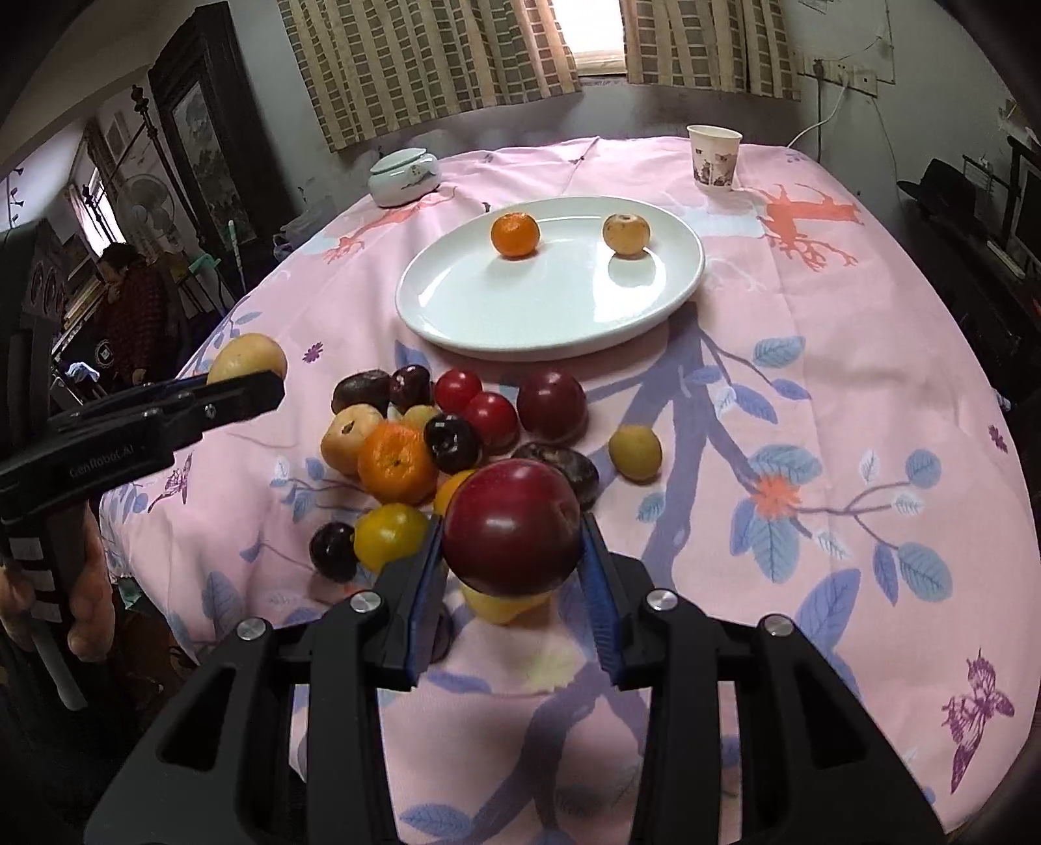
Depth-wise, of the red fruit @ <514, 517> and the white plate @ <569, 300>, the nearer is the red fruit.
The red fruit @ <514, 517> measures 0.038 m across.
